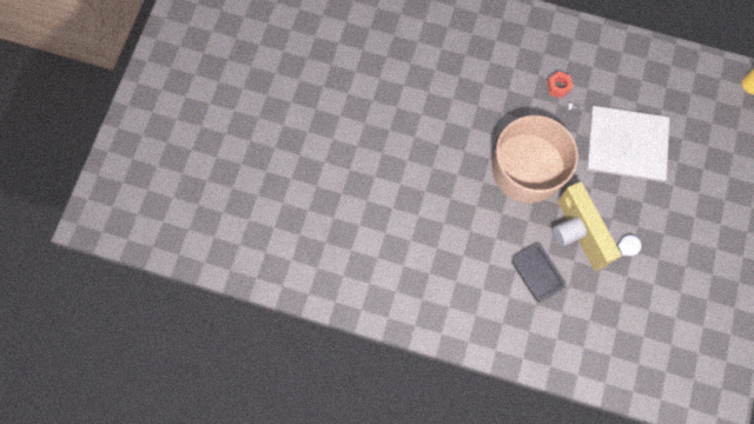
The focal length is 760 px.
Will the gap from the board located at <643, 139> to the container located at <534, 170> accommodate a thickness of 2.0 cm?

yes

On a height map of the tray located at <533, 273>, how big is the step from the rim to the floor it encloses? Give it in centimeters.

0.8

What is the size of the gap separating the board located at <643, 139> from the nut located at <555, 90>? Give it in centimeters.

4.1

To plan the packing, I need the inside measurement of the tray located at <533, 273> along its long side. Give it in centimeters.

6.3

